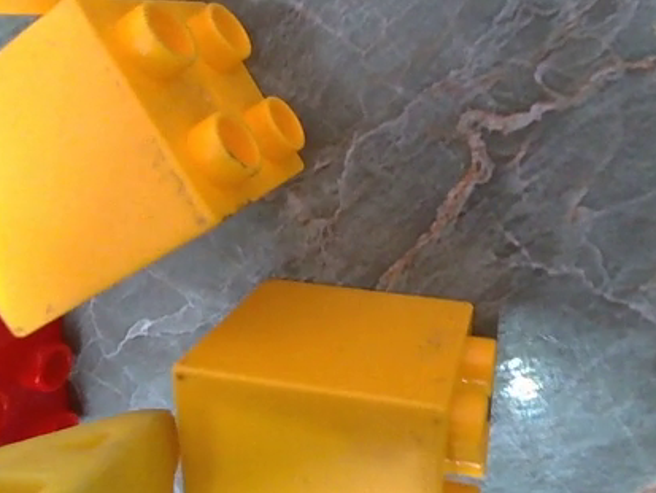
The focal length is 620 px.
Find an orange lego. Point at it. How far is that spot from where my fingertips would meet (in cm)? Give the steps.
Where the fingertips would meet: pixel (423, 441), depth ~ 9.3 cm
Orange lego: pixel (335, 403), depth ~ 8.1 cm
Forward = object depth - fingertip depth = 8.1 - 9.3 = -1.2 cm
Right of the fingertips ~ -1.2 cm
Down from the fingertips ~ -1.0 cm
Distance = sqrt(forward**2 + right**2 + down**2) = sqrt((-1.2)**2 + (-1.2)**2 + (-1.0)**2) = 2.0 cm
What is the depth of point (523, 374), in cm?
10.8
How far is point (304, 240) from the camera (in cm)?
10.9
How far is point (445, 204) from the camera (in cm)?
10.2
